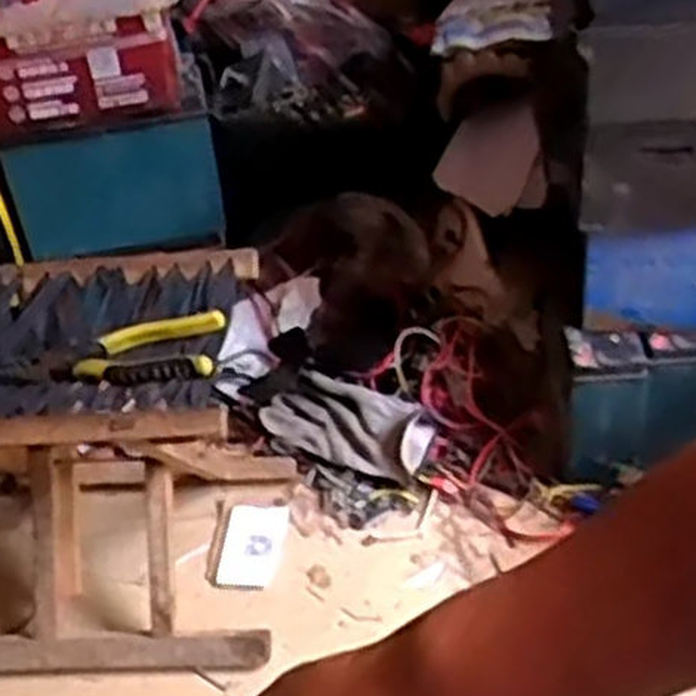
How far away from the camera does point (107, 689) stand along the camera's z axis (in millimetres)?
1012

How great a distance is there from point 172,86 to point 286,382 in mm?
345

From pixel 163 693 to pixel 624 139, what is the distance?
642 mm

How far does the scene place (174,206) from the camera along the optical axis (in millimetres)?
1284

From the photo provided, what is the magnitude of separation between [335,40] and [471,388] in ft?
1.600

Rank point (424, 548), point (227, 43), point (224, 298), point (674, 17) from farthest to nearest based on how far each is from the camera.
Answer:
point (227, 43), point (424, 548), point (224, 298), point (674, 17)

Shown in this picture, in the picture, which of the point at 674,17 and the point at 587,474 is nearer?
the point at 674,17

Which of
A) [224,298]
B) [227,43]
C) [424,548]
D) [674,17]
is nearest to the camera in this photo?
[674,17]

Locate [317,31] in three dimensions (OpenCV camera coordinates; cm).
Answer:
(-3.8, -39.8, 138.6)

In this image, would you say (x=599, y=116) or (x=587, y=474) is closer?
(x=599, y=116)

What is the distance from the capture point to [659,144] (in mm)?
965

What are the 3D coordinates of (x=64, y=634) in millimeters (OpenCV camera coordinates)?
(-263, 265, 1036)

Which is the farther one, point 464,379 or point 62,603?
point 464,379

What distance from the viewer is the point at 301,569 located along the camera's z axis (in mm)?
1118

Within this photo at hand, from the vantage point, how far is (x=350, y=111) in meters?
1.379

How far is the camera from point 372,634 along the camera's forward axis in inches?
41.32

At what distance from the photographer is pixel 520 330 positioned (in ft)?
4.106

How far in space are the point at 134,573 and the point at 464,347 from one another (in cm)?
42.8

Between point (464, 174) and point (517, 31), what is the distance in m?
0.171

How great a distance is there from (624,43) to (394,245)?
0.473 metres

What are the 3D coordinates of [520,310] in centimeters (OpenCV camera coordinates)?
(19.0, -4.2, 121.7)

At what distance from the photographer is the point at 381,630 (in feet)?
3.466

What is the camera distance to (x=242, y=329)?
1.323 metres
